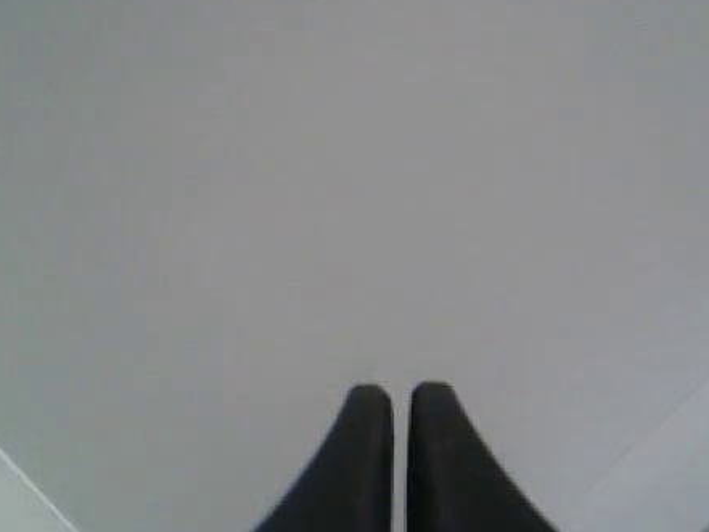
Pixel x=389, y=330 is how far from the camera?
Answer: Pixel x=389, y=330 has a depth from the camera of 28.5in.
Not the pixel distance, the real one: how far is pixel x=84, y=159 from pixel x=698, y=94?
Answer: Measured in 3D, the distance from pixel x=84, y=159 to pixel x=698, y=94 is 22.3in.
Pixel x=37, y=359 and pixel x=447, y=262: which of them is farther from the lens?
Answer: Between pixel x=447, y=262 and pixel x=37, y=359, the one that lies farther from the camera is pixel x=37, y=359.
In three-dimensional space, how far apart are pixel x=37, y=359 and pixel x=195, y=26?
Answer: A string stretched from pixel x=37, y=359 to pixel x=195, y=26 would measure 18.1in.
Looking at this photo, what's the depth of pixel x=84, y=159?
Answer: The camera is separated from pixel x=84, y=159 by 31.3in.
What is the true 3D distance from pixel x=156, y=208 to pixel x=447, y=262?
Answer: A string stretched from pixel x=156, y=208 to pixel x=447, y=262 would measure 11.7in.
